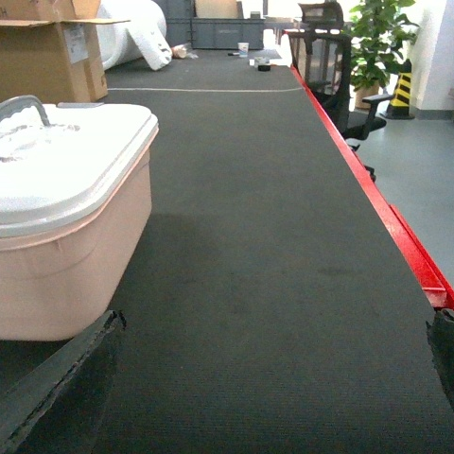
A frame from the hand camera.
[INFO] TCP to the red strip at (438, 290) along tool axis: 11.5 inches
[INFO] forward gap from fingertips along the approach axis to the white lid: 9.2 inches
[INFO] the handle at (3, 111) horizontal side vs hand: Left
[INFO] axial distance tip to the handle at (3, 111): 11.7 inches
